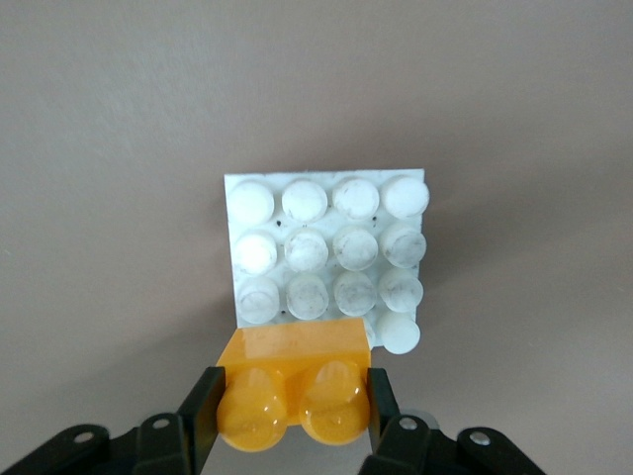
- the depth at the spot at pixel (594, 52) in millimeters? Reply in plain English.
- The spot at pixel (594, 52) sits about 248 millimeters away.
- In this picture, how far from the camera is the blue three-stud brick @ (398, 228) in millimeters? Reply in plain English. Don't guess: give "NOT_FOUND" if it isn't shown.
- NOT_FOUND
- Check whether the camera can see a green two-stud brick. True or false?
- False.
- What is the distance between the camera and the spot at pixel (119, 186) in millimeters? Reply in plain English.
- Depth: 232 millimeters.
